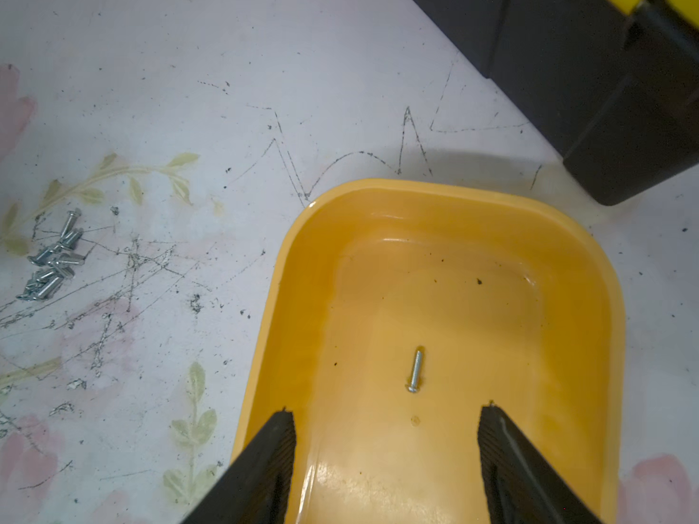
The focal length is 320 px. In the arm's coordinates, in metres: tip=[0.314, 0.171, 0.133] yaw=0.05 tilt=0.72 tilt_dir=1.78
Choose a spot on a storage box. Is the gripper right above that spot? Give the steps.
Storage box: at (451, 282)
Spot straight below the gripper: (408, 375)
Error right in the picture ≈ 0.029 m
Error up in the picture ≈ 0.056 m
Picture right, in the arm's axes = (cos(yaw), sin(yaw)) = (cos(0.05), sin(0.05)) = (0.999, 0.050)
Picture up, in the arm's axes = (-sin(yaw), cos(yaw)) = (-0.050, 0.999)
Move = error right * picture right + error up * picture up = 0.029 * (0.999, 0.050) + 0.056 * (-0.050, 0.999) = (0.026, 0.057) m
New position = tip + move = (0.314, 0.171) + (0.026, 0.057) = (0.340, 0.228) m
Length of the move = sqrt(0.026^2 + 0.057^2) = 0.063 m
Lined up (within 0.02 m)? 0.063 >= 0.02, so no
